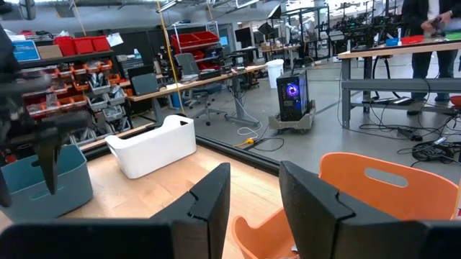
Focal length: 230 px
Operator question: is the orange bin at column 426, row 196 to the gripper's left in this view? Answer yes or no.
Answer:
no
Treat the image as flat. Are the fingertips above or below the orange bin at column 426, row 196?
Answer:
above
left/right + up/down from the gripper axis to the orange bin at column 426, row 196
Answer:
right: 19.9 cm, down: 9.7 cm
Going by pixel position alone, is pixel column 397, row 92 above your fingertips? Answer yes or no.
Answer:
yes
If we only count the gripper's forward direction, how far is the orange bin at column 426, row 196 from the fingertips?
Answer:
approx. 11.2 cm
